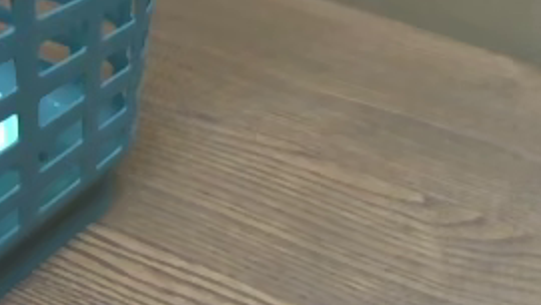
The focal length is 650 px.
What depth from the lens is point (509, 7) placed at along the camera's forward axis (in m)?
0.58

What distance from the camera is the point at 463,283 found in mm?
339

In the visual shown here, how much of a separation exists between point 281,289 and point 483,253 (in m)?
0.12

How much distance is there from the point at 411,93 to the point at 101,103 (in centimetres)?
29.1

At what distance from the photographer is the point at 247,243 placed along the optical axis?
0.35m

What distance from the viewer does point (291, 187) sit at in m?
0.39

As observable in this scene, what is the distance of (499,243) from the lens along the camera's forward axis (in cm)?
36.8

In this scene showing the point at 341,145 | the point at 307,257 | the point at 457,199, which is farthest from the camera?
the point at 341,145

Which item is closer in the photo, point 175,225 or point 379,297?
point 379,297

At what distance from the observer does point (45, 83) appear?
0.24m

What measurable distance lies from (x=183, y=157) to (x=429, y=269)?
162 mm

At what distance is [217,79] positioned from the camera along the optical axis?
0.49m

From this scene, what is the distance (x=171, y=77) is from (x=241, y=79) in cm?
5.0

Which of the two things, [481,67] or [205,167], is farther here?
[481,67]

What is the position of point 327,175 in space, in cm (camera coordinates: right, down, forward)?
(3.6, 1.4, 40.6)

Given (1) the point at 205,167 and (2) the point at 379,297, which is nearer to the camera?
(2) the point at 379,297

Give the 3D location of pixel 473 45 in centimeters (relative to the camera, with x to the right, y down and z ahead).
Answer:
(19.8, -10.5, 61.2)

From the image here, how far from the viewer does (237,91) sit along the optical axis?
479 mm

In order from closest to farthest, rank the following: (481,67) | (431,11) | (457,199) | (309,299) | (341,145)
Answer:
(309,299) < (457,199) < (341,145) < (481,67) < (431,11)

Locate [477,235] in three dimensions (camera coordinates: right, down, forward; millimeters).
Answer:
(123, 50, 373)

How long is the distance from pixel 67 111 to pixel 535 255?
0.26 meters

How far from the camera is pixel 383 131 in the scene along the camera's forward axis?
0.46 m

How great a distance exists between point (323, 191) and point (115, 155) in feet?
0.43
